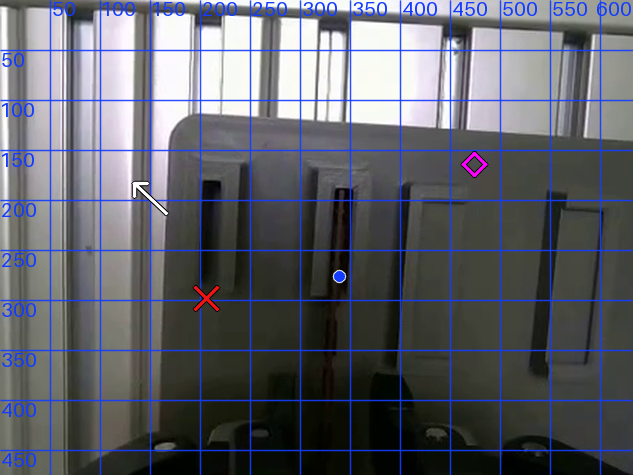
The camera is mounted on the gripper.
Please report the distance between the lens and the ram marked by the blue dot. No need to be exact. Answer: 169 millimeters
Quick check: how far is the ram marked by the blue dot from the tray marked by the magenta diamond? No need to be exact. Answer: 54 millimeters
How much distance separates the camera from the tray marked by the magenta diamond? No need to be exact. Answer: 174 millimeters
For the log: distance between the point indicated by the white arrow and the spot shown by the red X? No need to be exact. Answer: 44 millimeters
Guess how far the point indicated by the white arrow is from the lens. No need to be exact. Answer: 175 millimeters
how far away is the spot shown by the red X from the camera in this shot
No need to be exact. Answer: 173 millimeters
